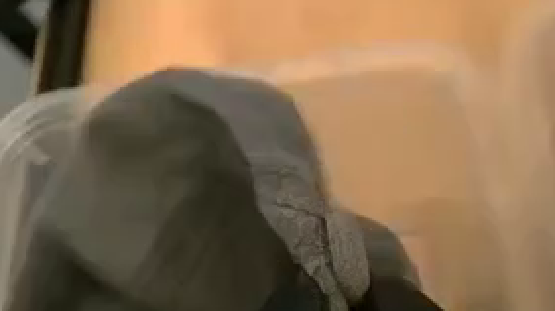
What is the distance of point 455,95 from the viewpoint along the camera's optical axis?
23.2cm

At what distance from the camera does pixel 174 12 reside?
431 mm

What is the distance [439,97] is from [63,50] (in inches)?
10.99

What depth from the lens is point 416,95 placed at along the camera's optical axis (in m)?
0.24

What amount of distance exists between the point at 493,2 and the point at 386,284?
1.080 feet

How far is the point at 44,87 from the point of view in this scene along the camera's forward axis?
16.28 inches

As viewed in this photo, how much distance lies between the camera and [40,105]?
0.24 meters

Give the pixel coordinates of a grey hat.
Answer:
[170,215]

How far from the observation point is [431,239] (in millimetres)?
336

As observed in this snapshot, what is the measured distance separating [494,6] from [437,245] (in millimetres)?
150

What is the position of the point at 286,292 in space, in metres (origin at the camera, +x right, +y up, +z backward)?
(0.001, -0.019, -0.089)

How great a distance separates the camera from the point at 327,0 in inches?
16.08

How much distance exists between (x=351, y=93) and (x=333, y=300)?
15.7cm

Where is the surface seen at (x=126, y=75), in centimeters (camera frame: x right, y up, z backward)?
(-9.8, 5.2, -42.0)

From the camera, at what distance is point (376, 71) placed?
23.1cm
